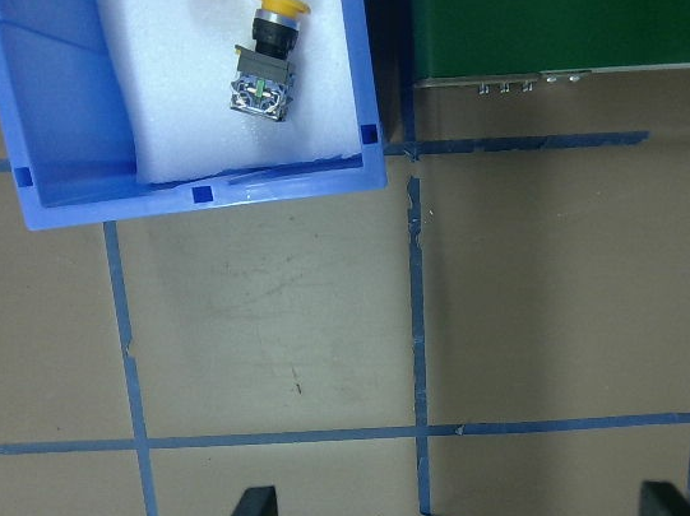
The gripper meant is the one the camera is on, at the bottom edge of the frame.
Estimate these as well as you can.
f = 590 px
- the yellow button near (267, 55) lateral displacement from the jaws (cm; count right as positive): -10.7
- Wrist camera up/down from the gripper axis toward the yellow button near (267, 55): up
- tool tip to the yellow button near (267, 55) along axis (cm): 24.9
